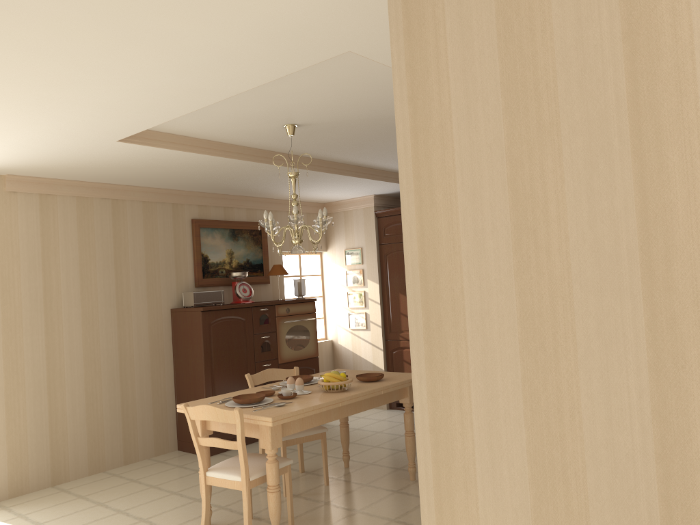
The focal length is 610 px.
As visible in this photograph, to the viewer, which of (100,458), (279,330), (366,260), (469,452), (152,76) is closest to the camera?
(469,452)

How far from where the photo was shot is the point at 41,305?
491 centimetres

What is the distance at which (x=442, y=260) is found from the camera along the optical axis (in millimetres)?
1787

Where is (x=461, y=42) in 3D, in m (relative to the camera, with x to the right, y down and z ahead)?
(0.32, -0.63, 1.74)

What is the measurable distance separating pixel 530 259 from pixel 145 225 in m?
4.73

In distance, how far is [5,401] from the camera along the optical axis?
466 cm

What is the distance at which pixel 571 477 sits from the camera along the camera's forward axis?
5.08 ft

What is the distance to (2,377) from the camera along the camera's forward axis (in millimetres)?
4649

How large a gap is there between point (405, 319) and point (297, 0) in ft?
16.5

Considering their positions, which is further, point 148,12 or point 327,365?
point 327,365

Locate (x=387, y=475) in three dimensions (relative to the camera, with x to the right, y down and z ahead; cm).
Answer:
(29, 163, 464)

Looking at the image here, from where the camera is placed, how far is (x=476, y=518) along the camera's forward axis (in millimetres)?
1725

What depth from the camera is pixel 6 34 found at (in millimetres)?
2291

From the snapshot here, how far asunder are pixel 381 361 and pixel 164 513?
11.1ft

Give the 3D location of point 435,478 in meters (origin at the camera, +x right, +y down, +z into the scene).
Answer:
(0.25, 0.65, 1.81)

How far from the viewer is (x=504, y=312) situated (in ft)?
5.45

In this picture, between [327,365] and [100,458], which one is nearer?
[100,458]

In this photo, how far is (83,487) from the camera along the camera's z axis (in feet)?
15.8

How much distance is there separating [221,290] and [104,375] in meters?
1.34

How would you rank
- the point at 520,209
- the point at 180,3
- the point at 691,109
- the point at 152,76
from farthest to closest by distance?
the point at 152,76
the point at 180,3
the point at 520,209
the point at 691,109

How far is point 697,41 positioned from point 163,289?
516 centimetres

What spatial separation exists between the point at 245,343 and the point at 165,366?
76 centimetres

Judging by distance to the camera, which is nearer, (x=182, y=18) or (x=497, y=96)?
(x=497, y=96)
